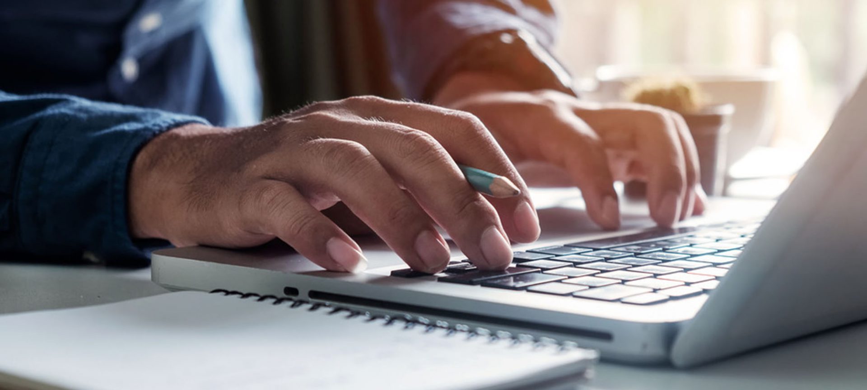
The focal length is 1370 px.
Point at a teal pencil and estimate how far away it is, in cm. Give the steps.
Position in the image: (490, 182)
Edge pixels: (458, 166), (519, 194)
Span in pixels = sqrt((519 - 458)^2 + (194 - 166)^2) = 67 px
True span: about 2.8 cm
Distance from the camera = focal length * true span / span in pixels = 1370 * 2.8 / 67 = 57.3 cm
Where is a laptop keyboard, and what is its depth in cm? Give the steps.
Position in the image: (617, 266)
Edge pixels: (391, 274), (739, 253)
Span in pixels = sqrt((739 - 391)^2 + (274 - 253)^2) = 349 px
True span: about 14.4 cm
Distance from the camera = focal length * true span / span in pixels = 1370 * 14.4 / 349 = 56.5 cm
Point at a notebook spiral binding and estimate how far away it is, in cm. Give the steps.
Position in the image: (412, 322)
Edge pixels: (210, 291), (576, 348)
Span in pixels = sqrt((576 - 210)^2 + (348 - 291)^2) = 370 px
True span: about 13.1 cm
Distance from the camera = focal length * true span / span in pixels = 1370 * 13.1 / 370 = 48.5 cm
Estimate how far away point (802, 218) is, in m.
0.469
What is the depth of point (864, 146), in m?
0.465
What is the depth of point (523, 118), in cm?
82.8
